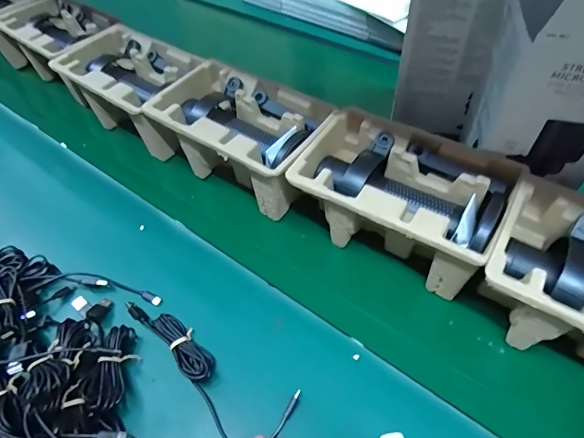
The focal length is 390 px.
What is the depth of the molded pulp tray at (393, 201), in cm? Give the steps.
Endpoints: (288, 168), (490, 256)
Physical size ≈ 26.1 cm
Size in pixels = √((490 - 288)² + (256 - 168)²) = 220 px
Depth = focal length × physical size / size in pixels = 390 × 26.1 / 220 = 46.3 cm
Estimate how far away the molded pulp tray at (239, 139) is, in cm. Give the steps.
Endpoints: (146, 102), (293, 162)
Physical size ≈ 22.1 cm
Size in pixels = √((293 - 146)² + (162 - 102)²) = 159 px
Depth = focal length × physical size / size in pixels = 390 × 22.1 / 159 = 54.2 cm
